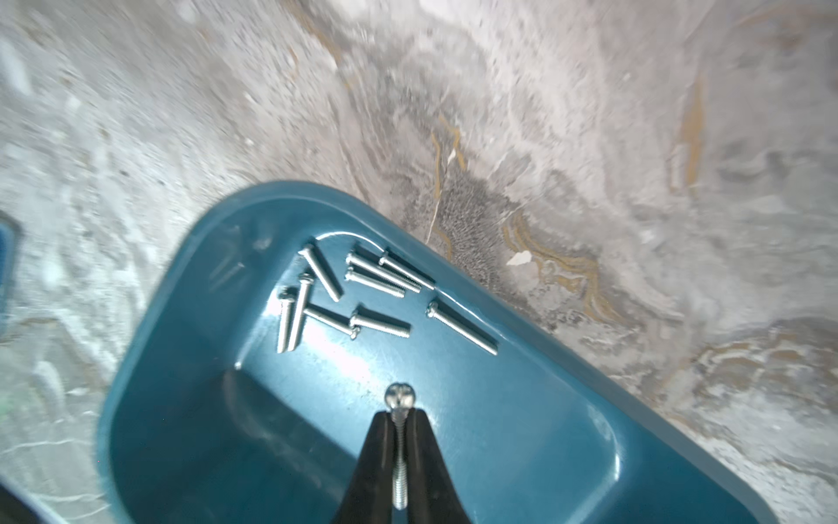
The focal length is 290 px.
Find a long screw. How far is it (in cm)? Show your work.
Pixel: (434, 313)
Edges: (428, 306), (495, 355)
Apparent size = sqrt((495 - 428)^2 + (355 - 306)^2) = 83 px
True size: about 4.5 cm
Depth = focal length * true size / apparent size = 290 * 4.5 / 83 = 15.7 cm
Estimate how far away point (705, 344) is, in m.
0.154
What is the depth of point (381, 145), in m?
0.156
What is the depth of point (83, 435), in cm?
20.0
